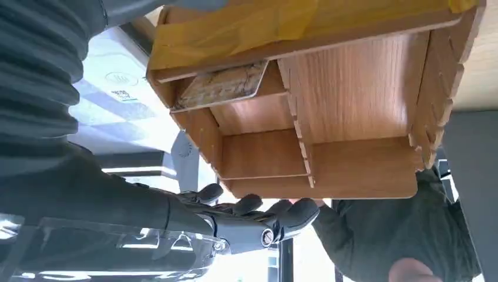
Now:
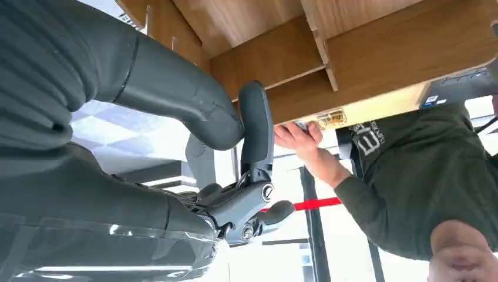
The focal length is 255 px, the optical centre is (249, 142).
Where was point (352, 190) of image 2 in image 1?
[325, 218]
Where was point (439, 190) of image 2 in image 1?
[402, 230]
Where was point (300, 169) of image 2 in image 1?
hidden
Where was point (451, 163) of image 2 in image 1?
[416, 207]
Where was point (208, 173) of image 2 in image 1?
[191, 175]
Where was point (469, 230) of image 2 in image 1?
[421, 270]
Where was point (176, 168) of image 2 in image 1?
[157, 158]
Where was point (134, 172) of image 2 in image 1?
[113, 155]
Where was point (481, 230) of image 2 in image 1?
[431, 271]
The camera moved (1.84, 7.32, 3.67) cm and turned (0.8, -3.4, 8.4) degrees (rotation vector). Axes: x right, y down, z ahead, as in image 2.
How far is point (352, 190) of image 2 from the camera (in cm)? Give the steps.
Match in image 1: (325, 218)
Lens distortion: small
Corrected for the turn = (325, 218) rotated by (-0.8, 3.4, -8.4) degrees = (353, 210)
Disparity in y = 210 − 190 = 20 px
Pixels from centre = 210 − 142 = 68 px
Depth = (focal length × move down − pixels from centre × move ahead) ÷ disparity = (255 × 7.32 − 68 × 3.67) ÷ 20 = (1866.6 − 249.56) ÷ 20 = 1617.04 ÷ 20 = 80.9 cm
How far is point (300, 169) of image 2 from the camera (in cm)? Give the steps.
Match in image 1: hidden, so can't triangulate
Depth ≈ 361.9 cm
